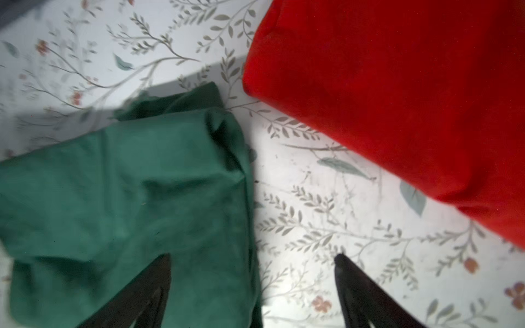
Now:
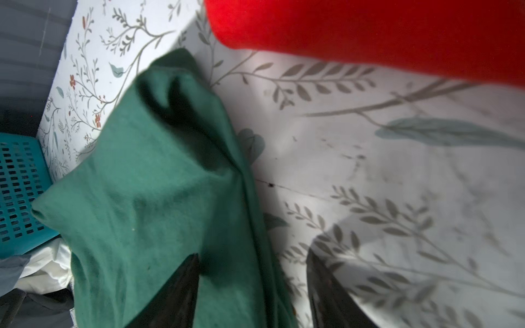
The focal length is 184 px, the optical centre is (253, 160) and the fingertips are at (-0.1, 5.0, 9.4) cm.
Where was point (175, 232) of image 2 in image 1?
[188, 208]
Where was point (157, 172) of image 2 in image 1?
[180, 165]
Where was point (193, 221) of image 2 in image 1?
[204, 202]
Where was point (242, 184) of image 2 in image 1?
[245, 183]
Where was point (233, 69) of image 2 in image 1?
[243, 104]
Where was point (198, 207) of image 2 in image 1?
[209, 192]
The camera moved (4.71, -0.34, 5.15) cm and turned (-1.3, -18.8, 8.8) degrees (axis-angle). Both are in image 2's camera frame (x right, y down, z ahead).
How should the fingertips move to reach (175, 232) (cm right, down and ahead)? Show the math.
Match in image 1: (188, 208)
Lens distortion: small
With the camera's turn undone = (188, 208) rotated by (1.3, 18.8, -8.8) degrees = (258, 206)
Disparity in x = 258 - 175 = 83 px
Pixels from centre = 258 - 253 = 5 px
Depth = (focal length × move right - pixels from centre × move ahead) / disparity = (184 × 4.71 - 5 × 5.15) / 83 = (866.64 - 25.75) / 83 = 840.89 / 83 = 10.1 cm
Right of the camera ≈ -4.3 cm
Down from the camera ≈ 3.7 cm
From the fingertips = (right, down, depth) - fingertips = (-4.3, 3.7, 10.1) - (-0.1, 5.0, 9.4) = (-4.2, -1.3, 0.7) cm
Would closing now pinch that exact spot? maybe
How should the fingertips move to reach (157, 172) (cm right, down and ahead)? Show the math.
Match in image 1: (180, 165)
Lens distortion: small
With the camera's turn undone = (180, 165) rotated by (1.3, 18.8, -8.8) degrees = (245, 166)
Disparity in x = 245 - 157 = 88 px
Pixels from centre = 245 - 253 = -8 px
Depth = (focal length × move right - pixels from centre × move ahead) / disparity = (184 × 4.71 - (-8) × 5.15) / 88 = (866.64 - (-41.2)) / 88 = 907.84 / 88 = 10.3 cm
Right of the camera = (x - centre x) × depth / focal length = (157 - 253) × 10.3 / 184 = -5.4 cm
Down from the camera = (y - centre y) × depth / focal length = (172 - 160) × 10.3 / 184 = 0.7 cm
From the fingertips = (right, down, depth) - fingertips = (-5.4, 0.7, 10.3) - (-0.1, 5.0, 9.4) = (-5.3, -4.3, 0.9) cm
Would closing now pinch that exact spot? no
